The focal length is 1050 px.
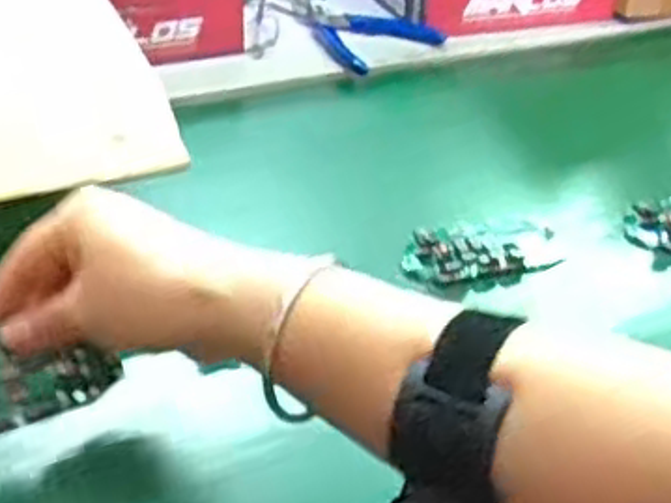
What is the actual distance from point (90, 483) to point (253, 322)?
0.15 metres

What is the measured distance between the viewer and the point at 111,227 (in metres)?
0.40

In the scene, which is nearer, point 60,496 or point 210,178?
point 60,496

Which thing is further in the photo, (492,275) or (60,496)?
(492,275)

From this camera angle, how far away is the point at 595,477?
30.5 centimetres

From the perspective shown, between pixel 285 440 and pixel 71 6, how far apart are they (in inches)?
11.53

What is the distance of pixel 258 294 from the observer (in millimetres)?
371

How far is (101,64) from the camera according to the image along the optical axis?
0.57 metres

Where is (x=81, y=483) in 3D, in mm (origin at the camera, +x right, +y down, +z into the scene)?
(-112, 102, 464)

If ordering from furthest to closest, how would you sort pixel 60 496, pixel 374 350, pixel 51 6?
pixel 51 6, pixel 60 496, pixel 374 350

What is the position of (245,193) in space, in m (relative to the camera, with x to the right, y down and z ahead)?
(-0.085, -0.055, 0.989)

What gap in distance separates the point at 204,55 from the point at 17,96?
224mm

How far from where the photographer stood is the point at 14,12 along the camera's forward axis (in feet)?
1.98

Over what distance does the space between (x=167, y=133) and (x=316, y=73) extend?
24.2 centimetres

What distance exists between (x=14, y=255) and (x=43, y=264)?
15 mm

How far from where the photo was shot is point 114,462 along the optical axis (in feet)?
1.55

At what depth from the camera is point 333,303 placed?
1.170ft

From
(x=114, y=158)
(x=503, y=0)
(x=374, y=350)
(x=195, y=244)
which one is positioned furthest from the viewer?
(x=503, y=0)

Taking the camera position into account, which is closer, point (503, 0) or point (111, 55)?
point (111, 55)

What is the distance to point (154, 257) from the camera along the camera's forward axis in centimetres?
38.4

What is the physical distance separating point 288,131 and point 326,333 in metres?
0.62

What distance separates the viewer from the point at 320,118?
0.96m

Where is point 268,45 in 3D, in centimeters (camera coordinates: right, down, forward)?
(-5.1, -15.6, 78.8)
